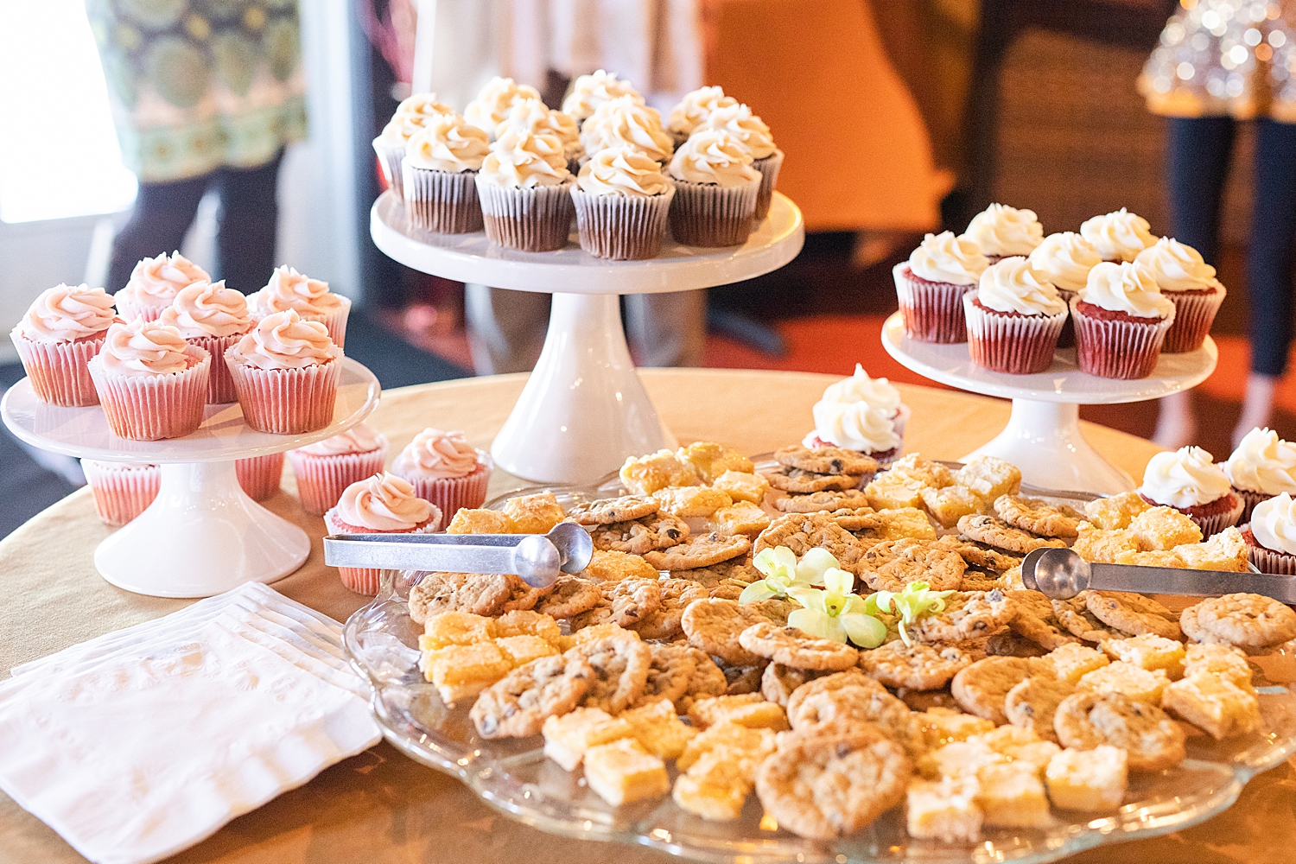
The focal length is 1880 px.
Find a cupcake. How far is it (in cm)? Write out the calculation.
Pixel: (64, 342)
Edges: (51, 404), (78, 285)
Size in the image = sqrt((78 - 51)**2 + (404 - 285)**2) = 122 px
True size ~ 7.6 cm
Distance from the camera = focal length * true size / size in the image = 1880 * 7.6 / 122 = 117.1 cm
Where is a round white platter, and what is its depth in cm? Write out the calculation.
Pixel: (1049, 406)
Edges: (883, 346), (1204, 380)
Size in the image = sqrt((1204 - 883)**2 + (380 - 346)**2) = 323 px
True size ~ 22.3 cm
Distance from the camera = focal length * true size / size in the image = 1880 * 22.3 / 323 = 129.8 cm
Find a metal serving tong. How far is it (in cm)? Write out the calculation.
Pixel: (466, 553)
Edges: (324, 550), (591, 553)
Size in the image = sqrt((591 - 324)**2 + (553 - 550)**2) = 267 px
True size ~ 14.8 cm
Distance from the camera = focal length * true size / size in the image = 1880 * 14.8 / 267 = 104.2 cm
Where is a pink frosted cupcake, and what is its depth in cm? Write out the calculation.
Pixel: (285, 375)
Edges: (277, 313), (293, 434)
Size in the image = sqrt((293 - 277)**2 + (434 - 313)**2) = 122 px
True size ~ 7.5 cm
Distance from the camera = focal length * true size / size in the image = 1880 * 7.5 / 122 = 115.6 cm
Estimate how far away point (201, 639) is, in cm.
107.8
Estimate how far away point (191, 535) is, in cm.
118.5
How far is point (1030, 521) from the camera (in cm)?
112.2
